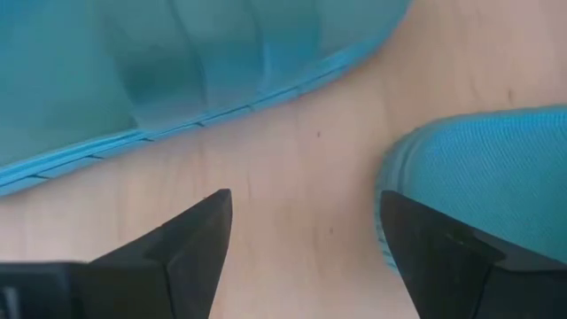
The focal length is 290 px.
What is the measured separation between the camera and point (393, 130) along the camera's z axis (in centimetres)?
14.8

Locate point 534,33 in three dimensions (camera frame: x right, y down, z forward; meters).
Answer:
(0.134, -0.067, 0.152)

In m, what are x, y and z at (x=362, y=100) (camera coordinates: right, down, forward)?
(0.042, -0.031, 0.150)

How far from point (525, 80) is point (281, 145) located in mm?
132

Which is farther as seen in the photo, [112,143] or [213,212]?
[112,143]

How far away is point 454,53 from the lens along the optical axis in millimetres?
152

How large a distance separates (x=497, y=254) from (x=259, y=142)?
10.9 cm

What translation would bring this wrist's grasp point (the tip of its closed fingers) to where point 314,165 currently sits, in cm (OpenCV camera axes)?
(0.5, -1.6, 3.7)

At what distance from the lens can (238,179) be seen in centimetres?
14.7

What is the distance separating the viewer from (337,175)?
14.5 cm

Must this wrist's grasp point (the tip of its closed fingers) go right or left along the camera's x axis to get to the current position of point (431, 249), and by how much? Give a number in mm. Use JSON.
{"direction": "right", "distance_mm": 30}

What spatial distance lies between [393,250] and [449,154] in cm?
7.0

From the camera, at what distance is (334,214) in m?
0.143

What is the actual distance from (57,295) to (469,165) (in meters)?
0.159

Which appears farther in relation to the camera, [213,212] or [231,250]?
[231,250]

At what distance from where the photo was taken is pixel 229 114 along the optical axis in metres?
0.140

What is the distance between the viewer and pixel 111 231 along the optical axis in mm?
145

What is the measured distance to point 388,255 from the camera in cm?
13.7

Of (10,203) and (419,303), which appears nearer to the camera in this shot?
(419,303)

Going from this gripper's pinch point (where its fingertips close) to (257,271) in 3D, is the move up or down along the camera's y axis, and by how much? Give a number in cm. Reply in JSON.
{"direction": "down", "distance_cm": 3.6}

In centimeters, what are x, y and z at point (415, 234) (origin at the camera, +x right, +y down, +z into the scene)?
(3.9, 2.2, 8.4)

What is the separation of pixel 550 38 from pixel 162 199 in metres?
0.221

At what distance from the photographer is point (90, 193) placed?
5.83 inches

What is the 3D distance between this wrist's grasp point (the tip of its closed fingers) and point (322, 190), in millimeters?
37

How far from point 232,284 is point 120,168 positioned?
0.083 metres
